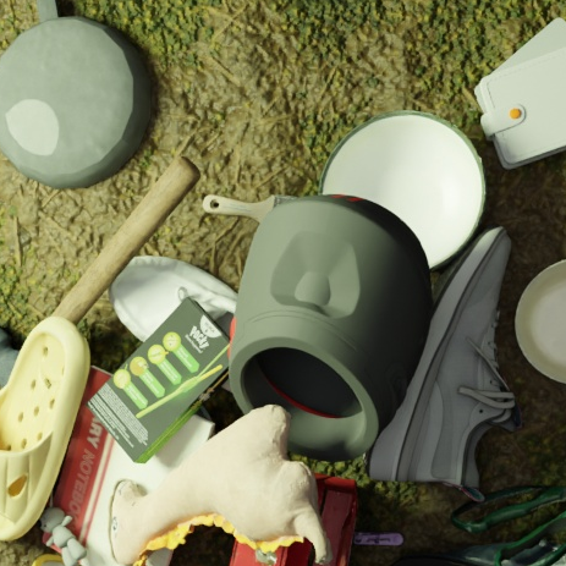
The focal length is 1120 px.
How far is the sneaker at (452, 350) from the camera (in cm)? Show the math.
Edge pixels: (502, 227), (388, 481)
Real span parallel to the image plane ≈ 26.2 cm
Span in pixels = √((502 - 388)² + (481 - 227)²) = 278 px
Distance from the camera = focal length · real span / span in pixels = 1120 · 26.2 / 278 = 105.6 cm
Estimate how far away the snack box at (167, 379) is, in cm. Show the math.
Edge pixels: (219, 327), (113, 437)
Real span parallel to the image plane ≈ 14.8 cm
Span in pixels = √((219 - 113)² + (437 - 327)²) = 153 px
Distance from the camera = focal length · real span / span in pixels = 1120 · 14.8 / 153 = 108.3 cm
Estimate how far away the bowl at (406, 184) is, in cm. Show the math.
Edge pixels: (339, 142), (474, 235)
Real span parallel to the image plane ≈ 15.5 cm
Span in pixels = √((474 - 339)² + (235 - 142)²) = 164 px
Distance from the camera = focal length · real span / span in pixels = 1120 · 15.5 / 164 = 105.9 cm
